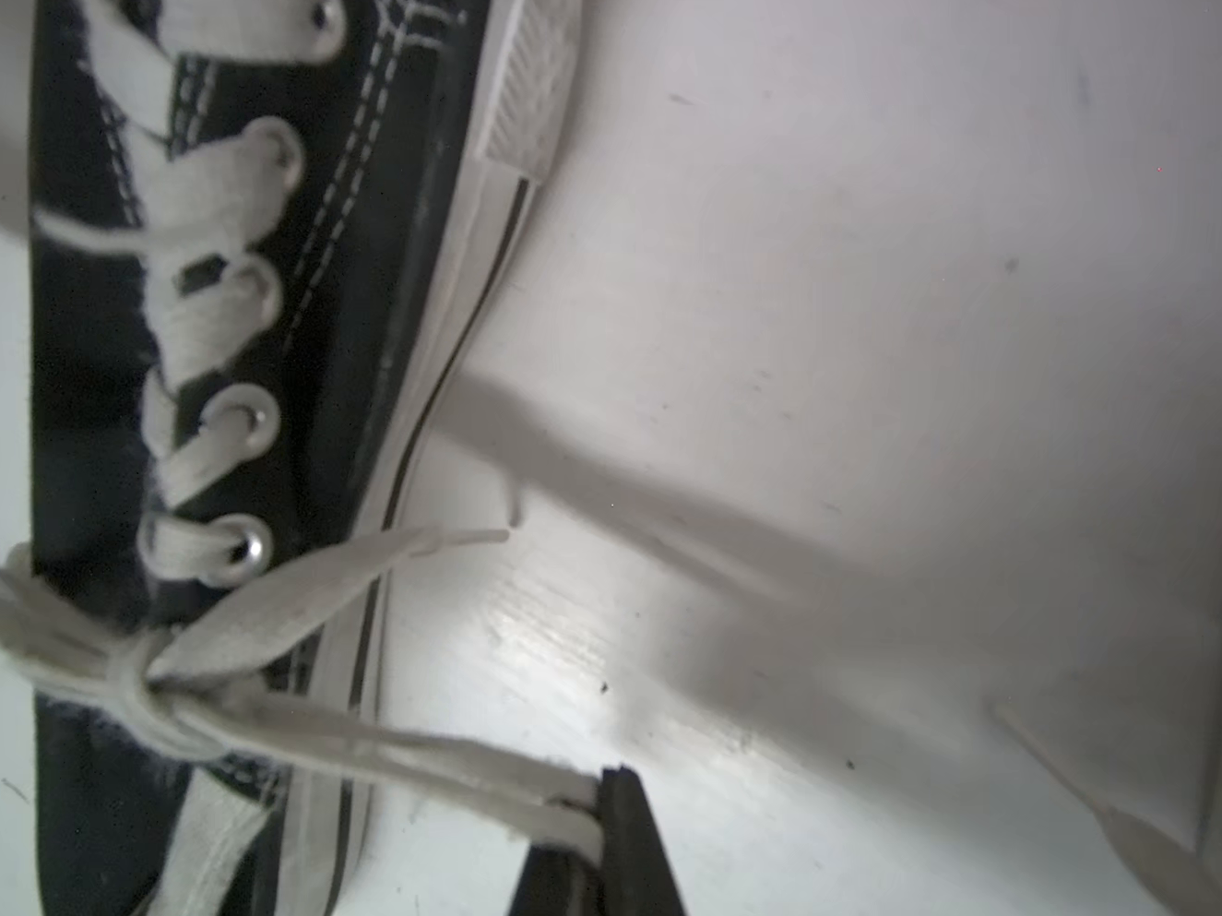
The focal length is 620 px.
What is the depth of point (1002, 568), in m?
0.099
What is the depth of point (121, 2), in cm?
7.5
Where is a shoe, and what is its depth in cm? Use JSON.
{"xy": [302, 65], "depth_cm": 7.5}
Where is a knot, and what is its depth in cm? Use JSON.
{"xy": [142, 711], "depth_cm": 8.6}
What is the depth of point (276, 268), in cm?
8.4
